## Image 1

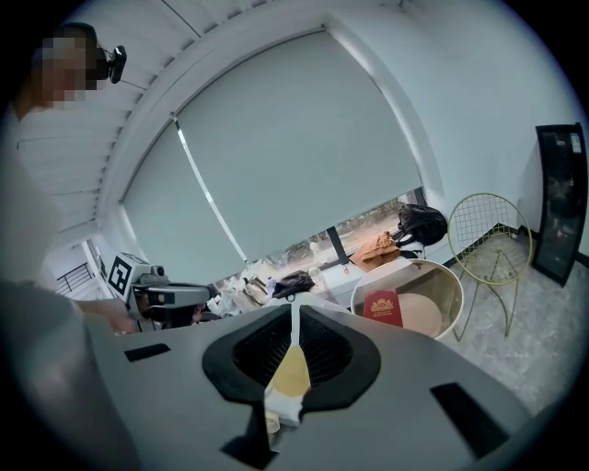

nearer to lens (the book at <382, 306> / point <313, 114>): book at <382, 306>
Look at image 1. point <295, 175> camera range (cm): 99.1
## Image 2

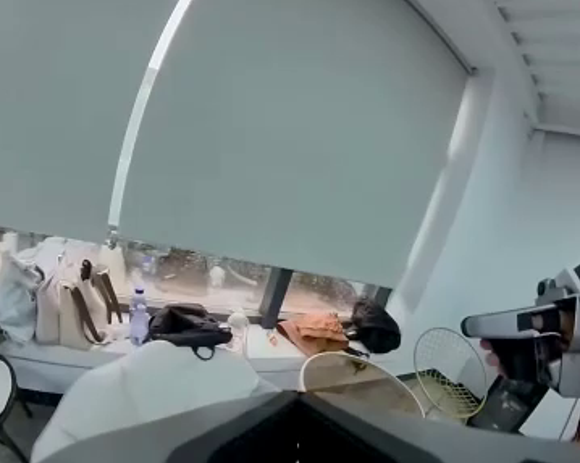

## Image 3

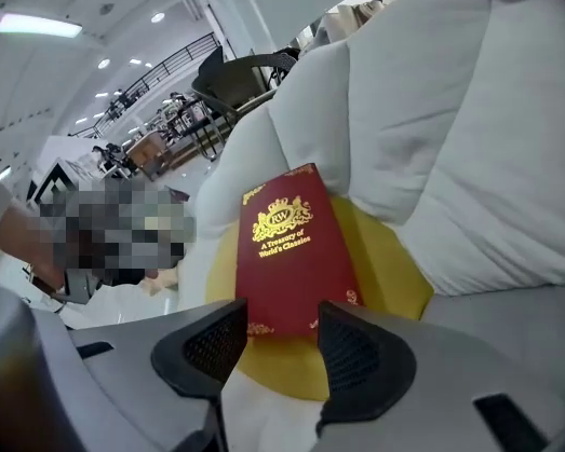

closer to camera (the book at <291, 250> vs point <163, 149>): book at <291, 250>
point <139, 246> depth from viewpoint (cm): 13.6
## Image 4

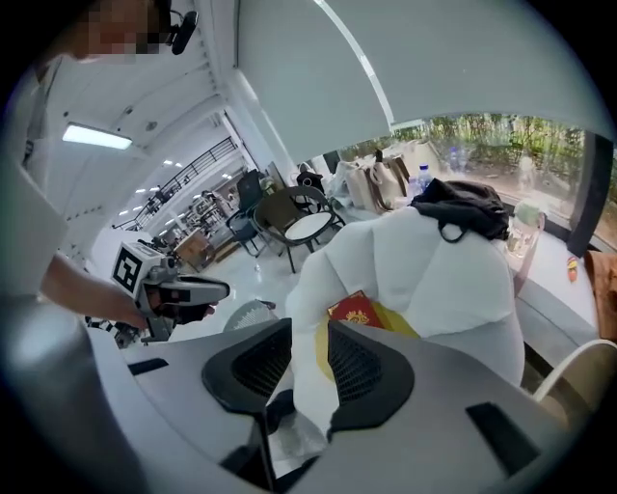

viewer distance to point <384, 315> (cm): 50.0
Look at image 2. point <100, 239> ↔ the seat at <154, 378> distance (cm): 56.4
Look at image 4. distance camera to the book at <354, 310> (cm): 51.9
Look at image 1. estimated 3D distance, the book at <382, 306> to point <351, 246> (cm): 84.7
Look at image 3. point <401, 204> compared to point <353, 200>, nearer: point <401, 204>
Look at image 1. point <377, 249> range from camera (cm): 98.3
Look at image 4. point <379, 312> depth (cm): 51.9
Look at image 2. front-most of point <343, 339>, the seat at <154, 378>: seat at <154, 378>
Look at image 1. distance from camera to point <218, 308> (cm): 123.4
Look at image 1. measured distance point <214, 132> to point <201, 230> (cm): 90.9
